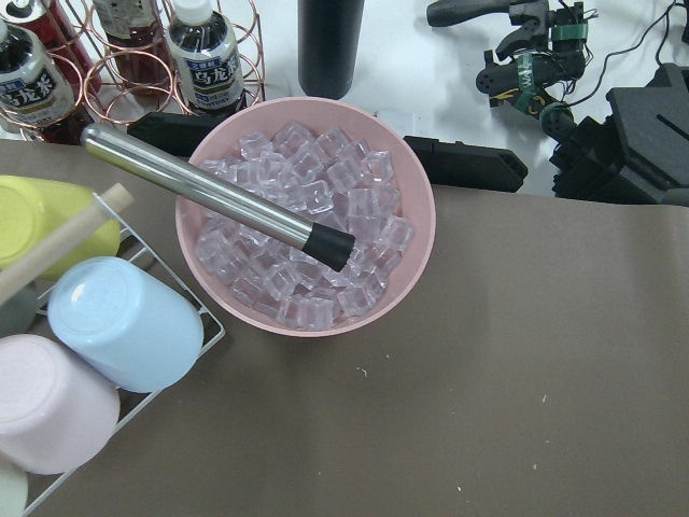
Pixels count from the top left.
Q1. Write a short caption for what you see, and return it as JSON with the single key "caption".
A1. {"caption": "A metal muddler resting on a tub of clear cubes, beside a rack of cups and some bottles"}

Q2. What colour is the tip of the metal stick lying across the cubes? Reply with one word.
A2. Black

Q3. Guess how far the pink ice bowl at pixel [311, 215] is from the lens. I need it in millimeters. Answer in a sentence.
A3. Along the camera's viewing axis, the pink ice bowl at pixel [311, 215] is 416 millimetres out.

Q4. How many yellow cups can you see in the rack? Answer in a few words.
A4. Just one yellow cup

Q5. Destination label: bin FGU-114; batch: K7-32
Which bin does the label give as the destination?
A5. The label gives bin FGU-114 as the destination.

